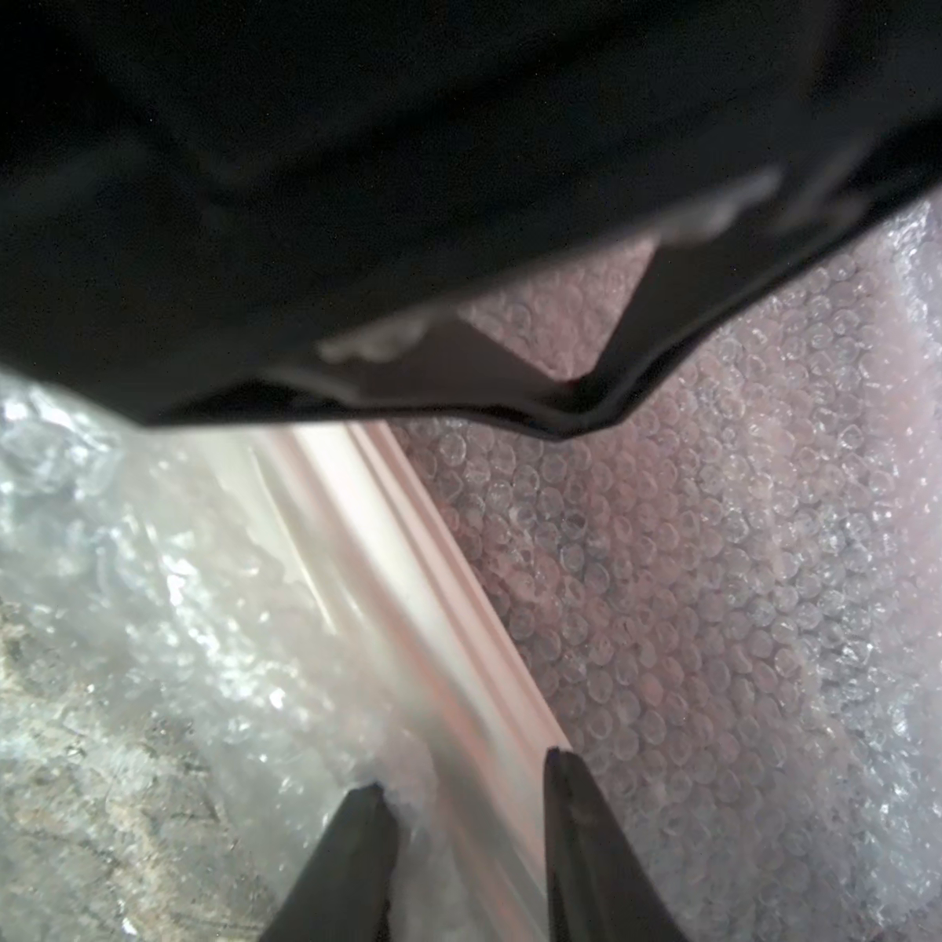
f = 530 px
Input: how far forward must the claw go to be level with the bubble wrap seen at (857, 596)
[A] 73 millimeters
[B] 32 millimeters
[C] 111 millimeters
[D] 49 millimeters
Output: C
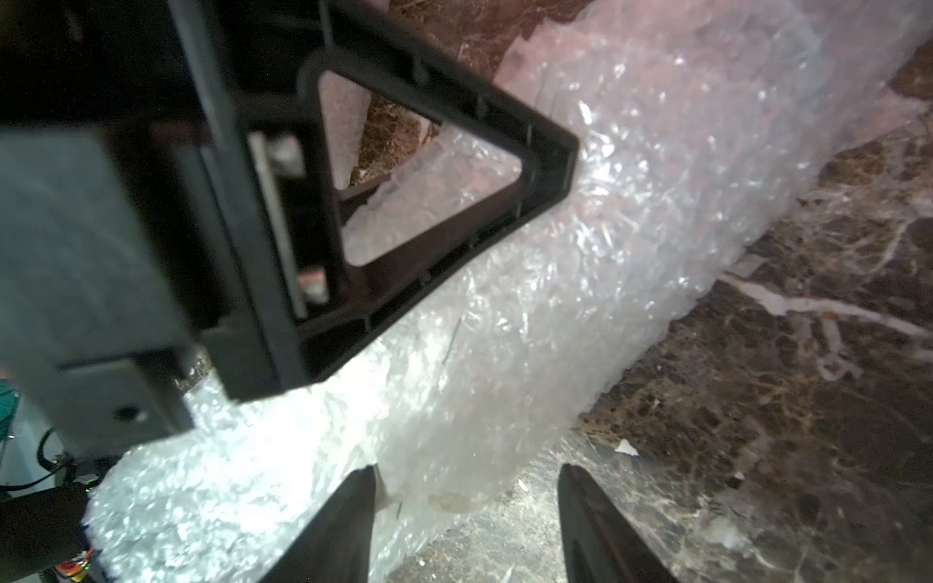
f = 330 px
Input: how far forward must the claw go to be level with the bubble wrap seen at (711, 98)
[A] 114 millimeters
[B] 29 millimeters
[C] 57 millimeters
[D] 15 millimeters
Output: B
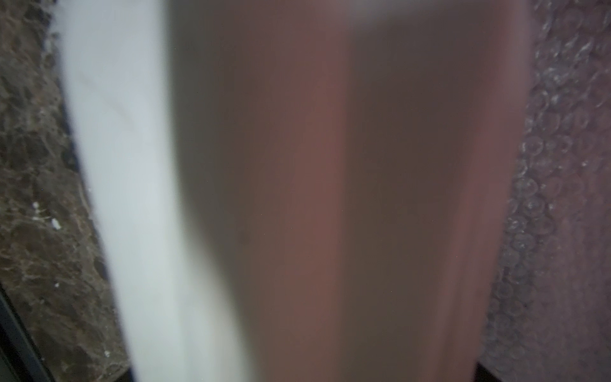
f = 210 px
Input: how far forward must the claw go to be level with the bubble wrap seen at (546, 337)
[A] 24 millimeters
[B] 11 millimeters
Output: A
